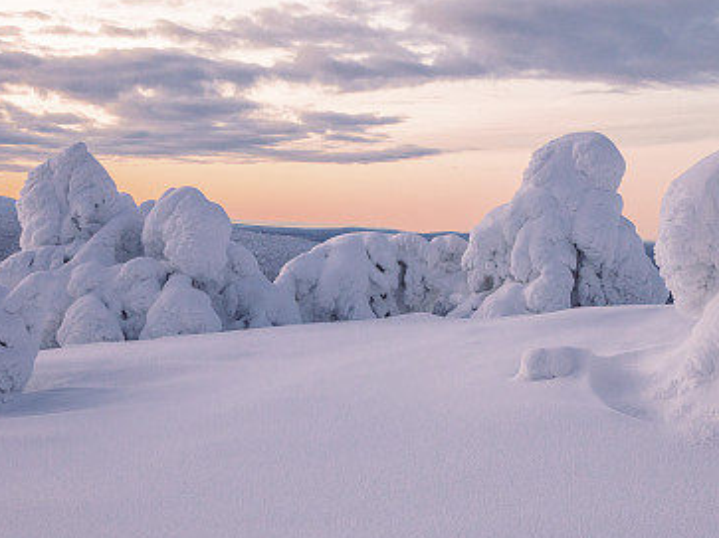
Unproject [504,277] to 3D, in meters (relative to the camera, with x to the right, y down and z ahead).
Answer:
(2.93, 0.17, 16.34)

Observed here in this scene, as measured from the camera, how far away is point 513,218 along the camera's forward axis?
15.8 metres

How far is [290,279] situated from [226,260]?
77.7 inches

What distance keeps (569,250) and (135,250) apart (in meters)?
8.70

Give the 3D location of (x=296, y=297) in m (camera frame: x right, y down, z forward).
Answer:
(-1.31, 0.58, 17.82)

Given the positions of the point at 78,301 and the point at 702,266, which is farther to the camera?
the point at 78,301

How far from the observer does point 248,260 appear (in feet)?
55.0

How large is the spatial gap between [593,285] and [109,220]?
386 inches

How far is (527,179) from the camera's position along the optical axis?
52.1 feet

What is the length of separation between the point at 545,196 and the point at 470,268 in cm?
226

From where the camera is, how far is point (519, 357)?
7773 mm

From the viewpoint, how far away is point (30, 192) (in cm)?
1767

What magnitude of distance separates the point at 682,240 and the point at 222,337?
7285 mm

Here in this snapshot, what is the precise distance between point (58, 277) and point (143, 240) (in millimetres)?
1624

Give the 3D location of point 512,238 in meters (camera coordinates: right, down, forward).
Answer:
(3.01, -0.61, 15.89)

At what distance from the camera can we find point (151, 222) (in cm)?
1605

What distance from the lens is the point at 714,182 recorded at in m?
6.43

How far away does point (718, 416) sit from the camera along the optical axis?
540cm

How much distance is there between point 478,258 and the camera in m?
16.5
